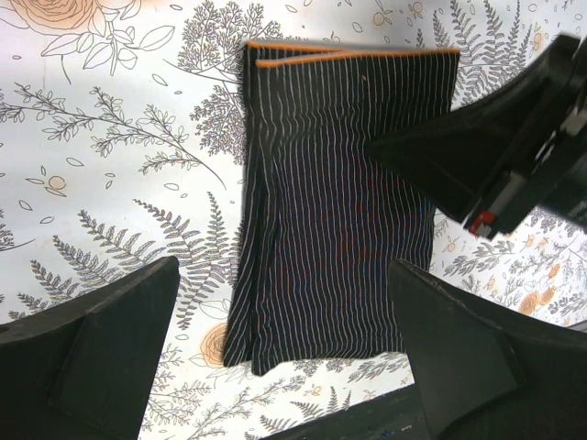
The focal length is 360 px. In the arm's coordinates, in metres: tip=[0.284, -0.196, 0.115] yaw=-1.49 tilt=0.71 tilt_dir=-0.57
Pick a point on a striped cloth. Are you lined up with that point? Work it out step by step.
Striped cloth: pixel (328, 215)
Going straight down, the gripper lands at: (214, 207)
Offset right in the picture: about 0.083 m
Offset up in the picture: about -0.016 m
Picture right, in the arm's axes = (cos(yaw), sin(yaw)) = (cos(-1.49), sin(-1.49)) = (0.081, -0.997)
Picture up, in the arm's axes = (-sin(yaw), cos(yaw)) = (0.997, 0.081)
Move = offset right * picture right + offset up * picture up = 0.083 * (0.081, -0.997) + (-0.016) * (0.997, 0.081) = (-0.009, -0.084) m
Goal = tip + move = (0.284, -0.196) + (-0.009, -0.084) = (0.275, -0.280) m
Length of the move = sqrt((-0.009)^2 + (-0.084)^2) = 0.084 m
Lined up (within 0.02 m)? 0.084 >= 0.02, so no
